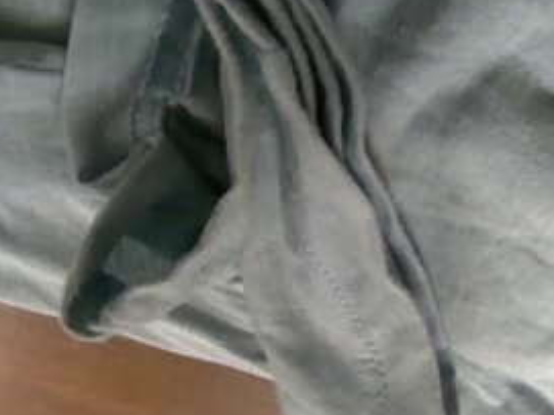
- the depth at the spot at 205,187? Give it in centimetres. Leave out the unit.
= 13.9
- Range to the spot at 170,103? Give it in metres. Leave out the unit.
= 0.132
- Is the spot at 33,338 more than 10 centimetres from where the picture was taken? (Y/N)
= Y
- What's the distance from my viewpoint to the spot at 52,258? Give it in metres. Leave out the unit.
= 0.199
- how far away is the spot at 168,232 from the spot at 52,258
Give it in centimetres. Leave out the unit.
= 7.6
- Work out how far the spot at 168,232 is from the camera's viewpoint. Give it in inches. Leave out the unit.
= 5.4
